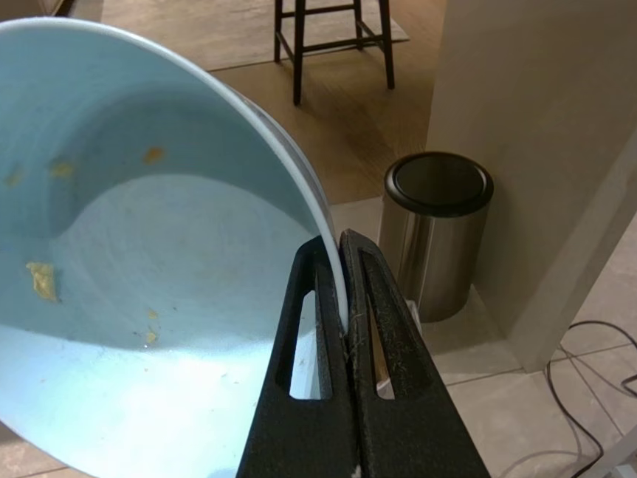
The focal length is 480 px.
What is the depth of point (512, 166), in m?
0.879
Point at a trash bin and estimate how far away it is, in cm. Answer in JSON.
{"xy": [439, 185], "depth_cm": 92.7}
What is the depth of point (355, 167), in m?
1.538
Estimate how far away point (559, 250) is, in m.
0.797
